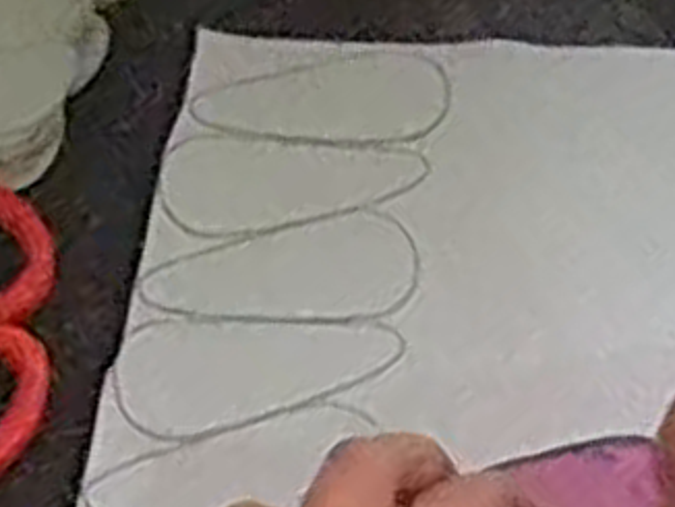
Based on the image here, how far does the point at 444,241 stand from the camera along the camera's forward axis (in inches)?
15.65

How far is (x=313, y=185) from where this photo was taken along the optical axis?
0.406 m

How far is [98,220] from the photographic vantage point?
402mm

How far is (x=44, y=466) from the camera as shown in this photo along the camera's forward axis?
1.202 feet

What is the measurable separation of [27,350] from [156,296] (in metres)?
0.035

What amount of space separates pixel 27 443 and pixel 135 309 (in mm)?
44

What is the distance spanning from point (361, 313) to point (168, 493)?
6.7 cm

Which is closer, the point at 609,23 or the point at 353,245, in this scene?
the point at 353,245

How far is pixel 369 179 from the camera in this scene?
0.407 meters

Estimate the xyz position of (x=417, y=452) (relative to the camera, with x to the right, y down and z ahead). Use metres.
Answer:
(0.017, 0.043, 0.334)

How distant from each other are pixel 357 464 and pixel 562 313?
0.082 metres

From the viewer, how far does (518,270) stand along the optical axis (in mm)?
393

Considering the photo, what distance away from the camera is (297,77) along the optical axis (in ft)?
1.399

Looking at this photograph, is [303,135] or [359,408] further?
[303,135]

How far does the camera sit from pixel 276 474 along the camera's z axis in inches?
14.41

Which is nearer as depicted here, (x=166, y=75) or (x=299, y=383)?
(x=299, y=383)

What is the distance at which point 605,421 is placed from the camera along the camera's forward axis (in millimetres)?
365

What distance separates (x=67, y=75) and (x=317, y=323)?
0.106 m

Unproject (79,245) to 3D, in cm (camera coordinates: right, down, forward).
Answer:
(-6.8, -0.2, 39.7)

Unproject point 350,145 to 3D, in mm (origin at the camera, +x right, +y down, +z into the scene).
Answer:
(4, -30, 412)
